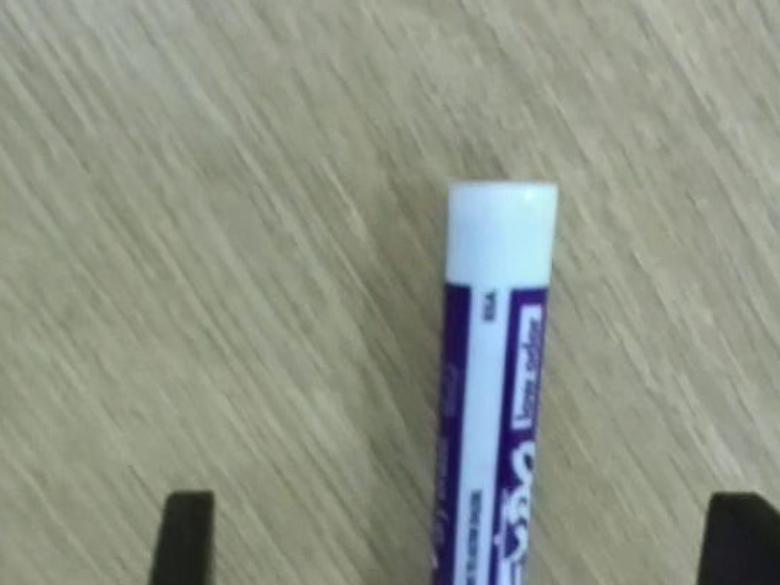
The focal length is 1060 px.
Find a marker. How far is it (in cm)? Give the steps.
Location: (486, 447)
Edge pixels: (438, 476), (532, 481)
Apparent size = sqrt((532 - 438)^2 + (481 - 476)^2) = 94 px
Real size ≈ 1.6 cm
Distance from the camera = focal length * real size / apparent size = 1060 * 1.6 / 94 = 18.0 cm
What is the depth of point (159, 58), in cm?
18.3
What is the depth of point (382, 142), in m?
0.188
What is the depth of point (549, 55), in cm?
18.5
